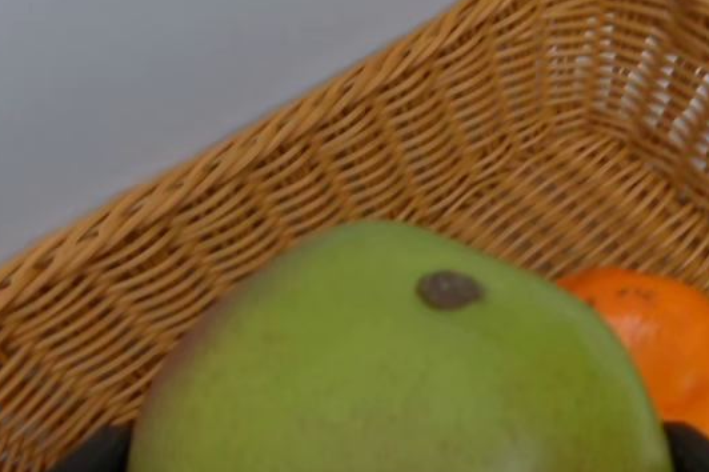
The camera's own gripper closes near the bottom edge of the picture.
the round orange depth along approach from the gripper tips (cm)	7.1
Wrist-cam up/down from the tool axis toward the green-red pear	up
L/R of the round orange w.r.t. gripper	right
